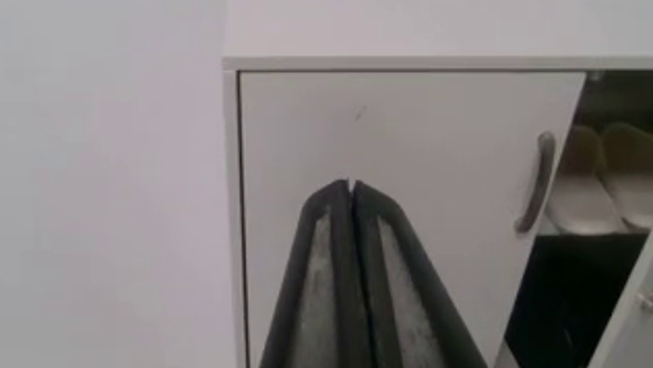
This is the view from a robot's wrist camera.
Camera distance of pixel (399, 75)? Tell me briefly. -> Estimated at 48 centimetres.
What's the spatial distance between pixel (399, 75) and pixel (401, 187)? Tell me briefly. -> Somewhere around 10 centimetres.
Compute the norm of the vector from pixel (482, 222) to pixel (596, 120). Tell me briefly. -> Looks like 33 centimetres.
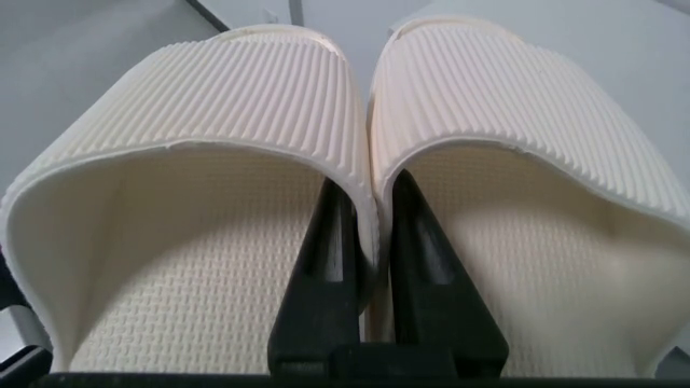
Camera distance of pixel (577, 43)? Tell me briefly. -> Estimated at 40 centimetres.
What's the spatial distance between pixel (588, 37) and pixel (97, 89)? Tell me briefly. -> Somewhere around 172 centimetres.
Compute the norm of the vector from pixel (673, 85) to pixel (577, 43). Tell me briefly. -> Looks like 10 centimetres.
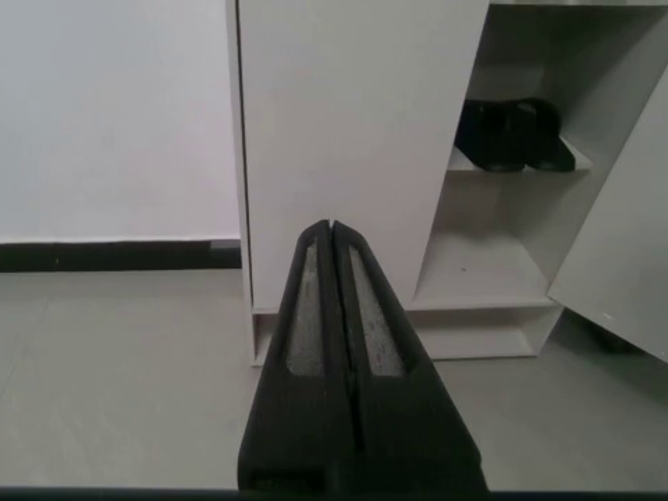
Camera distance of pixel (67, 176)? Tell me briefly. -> Estimated at 81 centimetres.
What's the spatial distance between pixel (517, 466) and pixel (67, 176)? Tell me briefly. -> Somewhere around 92 centimetres.
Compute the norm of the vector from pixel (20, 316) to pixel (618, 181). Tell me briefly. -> Looks like 103 centimetres.
